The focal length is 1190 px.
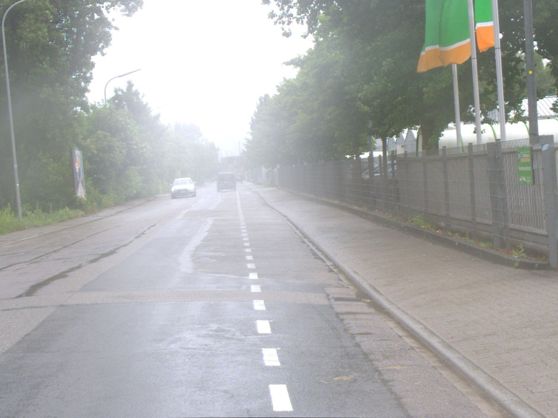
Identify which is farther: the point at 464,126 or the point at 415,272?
the point at 464,126

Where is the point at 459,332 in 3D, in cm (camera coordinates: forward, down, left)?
(1172, 121, -177)

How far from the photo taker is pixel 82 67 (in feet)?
201

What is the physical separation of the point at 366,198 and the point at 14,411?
3207cm

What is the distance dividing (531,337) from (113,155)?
6693 cm

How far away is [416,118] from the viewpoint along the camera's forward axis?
28852 mm

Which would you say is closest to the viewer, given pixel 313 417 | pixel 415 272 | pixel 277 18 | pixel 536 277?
pixel 313 417

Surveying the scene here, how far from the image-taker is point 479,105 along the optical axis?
89.7ft

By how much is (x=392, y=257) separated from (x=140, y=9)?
153 feet

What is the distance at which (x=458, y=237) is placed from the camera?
22.3 m

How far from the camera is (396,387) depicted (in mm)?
8894

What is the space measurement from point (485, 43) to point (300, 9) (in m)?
7.20

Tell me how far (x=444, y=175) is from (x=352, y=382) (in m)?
15.1

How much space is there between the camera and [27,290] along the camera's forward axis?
17.1 metres

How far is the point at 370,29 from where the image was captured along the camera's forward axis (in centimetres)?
2832

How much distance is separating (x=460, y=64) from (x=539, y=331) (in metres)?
12.8

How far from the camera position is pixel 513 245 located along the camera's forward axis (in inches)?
699

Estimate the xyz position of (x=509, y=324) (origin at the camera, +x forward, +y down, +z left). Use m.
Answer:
(11.72, 1.12, -2.25)

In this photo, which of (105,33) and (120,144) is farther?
(120,144)

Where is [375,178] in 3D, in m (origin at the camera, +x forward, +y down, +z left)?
(36.59, -0.92, -2.94)

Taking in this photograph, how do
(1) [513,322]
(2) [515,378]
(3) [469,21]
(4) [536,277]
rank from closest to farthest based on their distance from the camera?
1. (2) [515,378]
2. (1) [513,322]
3. (4) [536,277]
4. (3) [469,21]

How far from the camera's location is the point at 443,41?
24525 mm

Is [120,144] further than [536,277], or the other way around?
[120,144]
